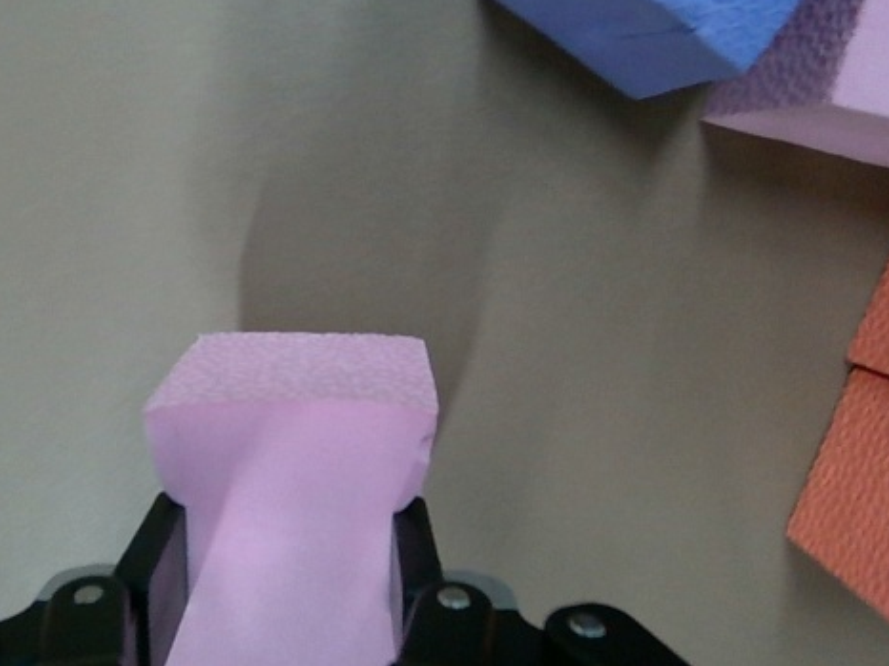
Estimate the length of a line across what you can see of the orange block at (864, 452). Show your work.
Actual span: about 6.7 cm
Opposite edges: (864, 371), (864, 600)
Span in the image = 600 - 371 = 229 px
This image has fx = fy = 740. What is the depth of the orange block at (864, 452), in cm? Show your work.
Distance = focal length * actual span / span in the image = 740 * 6.7 / 229 = 21.7 cm
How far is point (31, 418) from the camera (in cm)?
23.7
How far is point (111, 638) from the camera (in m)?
0.102
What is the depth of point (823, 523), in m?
0.231
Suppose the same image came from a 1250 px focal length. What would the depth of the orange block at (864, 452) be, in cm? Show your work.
Distance = focal length * actual span / span in the image = 1250 * 6.7 / 229 = 36.6 cm
